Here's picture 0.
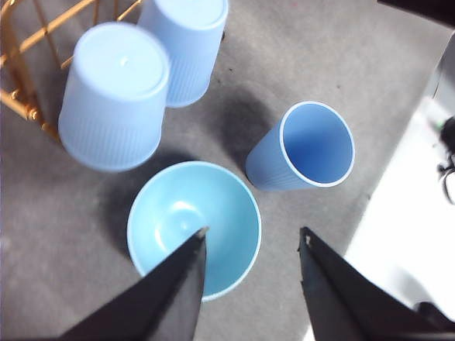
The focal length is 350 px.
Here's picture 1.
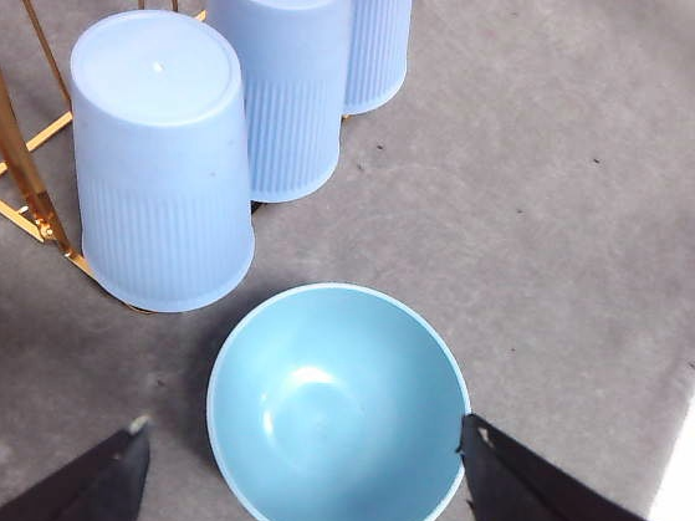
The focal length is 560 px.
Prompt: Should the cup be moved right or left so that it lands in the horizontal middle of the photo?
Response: Right

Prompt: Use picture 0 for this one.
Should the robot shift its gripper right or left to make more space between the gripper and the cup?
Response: Left

